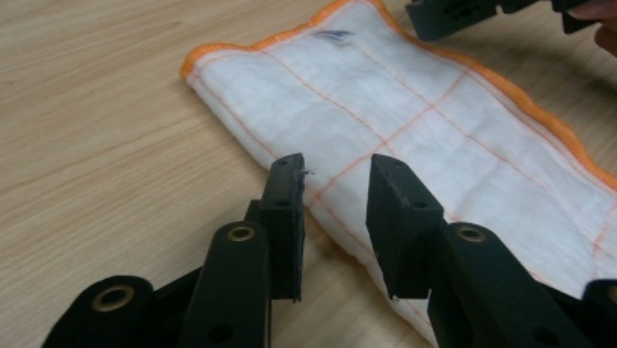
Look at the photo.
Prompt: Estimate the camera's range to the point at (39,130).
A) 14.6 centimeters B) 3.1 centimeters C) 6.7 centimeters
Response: A) 14.6 centimeters

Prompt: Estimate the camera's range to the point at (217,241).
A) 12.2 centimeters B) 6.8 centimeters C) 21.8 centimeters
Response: B) 6.8 centimeters

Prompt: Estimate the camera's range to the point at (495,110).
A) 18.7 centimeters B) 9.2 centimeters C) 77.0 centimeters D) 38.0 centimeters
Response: A) 18.7 centimeters

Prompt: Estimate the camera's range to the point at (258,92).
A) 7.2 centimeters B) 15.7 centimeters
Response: B) 15.7 centimeters

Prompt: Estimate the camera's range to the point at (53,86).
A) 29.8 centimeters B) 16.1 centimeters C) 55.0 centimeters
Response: B) 16.1 centimeters

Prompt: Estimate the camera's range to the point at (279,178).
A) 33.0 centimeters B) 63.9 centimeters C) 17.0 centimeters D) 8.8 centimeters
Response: D) 8.8 centimeters

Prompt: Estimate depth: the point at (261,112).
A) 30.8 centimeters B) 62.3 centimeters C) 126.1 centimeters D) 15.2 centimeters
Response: D) 15.2 centimeters

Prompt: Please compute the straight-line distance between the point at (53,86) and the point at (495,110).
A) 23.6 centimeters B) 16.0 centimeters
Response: A) 23.6 centimeters

